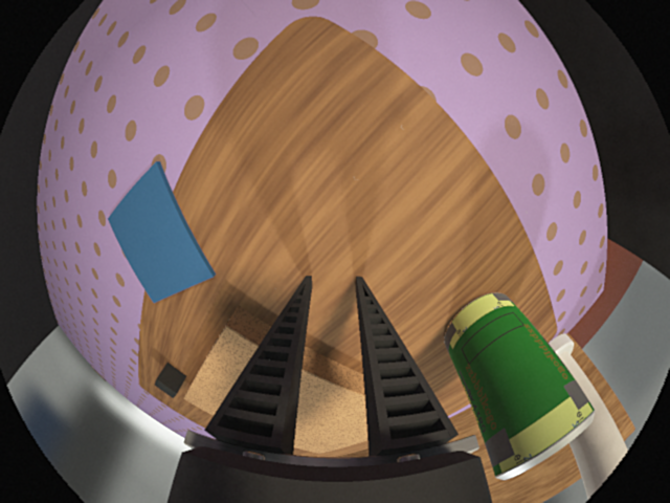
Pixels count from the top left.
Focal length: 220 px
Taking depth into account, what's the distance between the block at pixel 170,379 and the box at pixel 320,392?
19.0 centimeters.

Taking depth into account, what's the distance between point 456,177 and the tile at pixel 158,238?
19.7 centimeters.

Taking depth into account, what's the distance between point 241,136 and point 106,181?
14.2 centimeters.

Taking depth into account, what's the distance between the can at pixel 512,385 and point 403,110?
15.3 centimeters.

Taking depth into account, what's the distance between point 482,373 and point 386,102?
15.8 centimeters.

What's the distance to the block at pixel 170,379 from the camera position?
17.7 centimeters.

